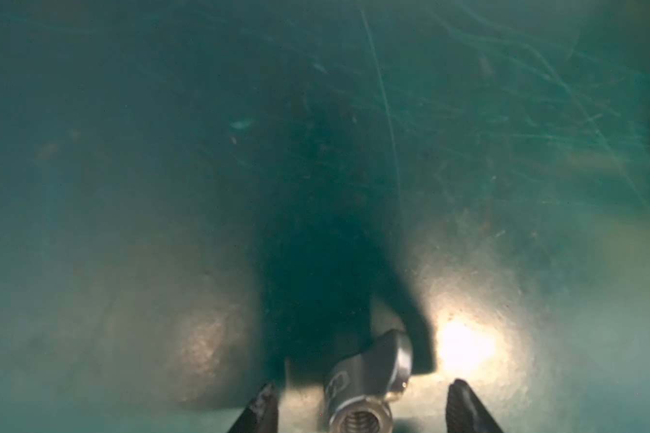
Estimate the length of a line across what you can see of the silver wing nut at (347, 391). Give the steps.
Actual span ≈ 2.0 cm
Edges: (325, 384), (390, 406)
Span in the image = √((390 - 325)² + (406 - 384)²) = 69 px
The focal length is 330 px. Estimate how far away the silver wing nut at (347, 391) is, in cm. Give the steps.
Distance from the camera = focal length × actual span / span in the image = 330 × 2.0 / 69 = 9.6 cm
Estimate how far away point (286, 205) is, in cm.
8.6
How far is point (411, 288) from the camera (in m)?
0.095
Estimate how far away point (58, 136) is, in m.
0.076
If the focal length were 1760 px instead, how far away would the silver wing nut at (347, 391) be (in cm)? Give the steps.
Distance from the camera = focal length × actual span / span in the image = 1760 × 2.0 / 69 = 51.0 cm
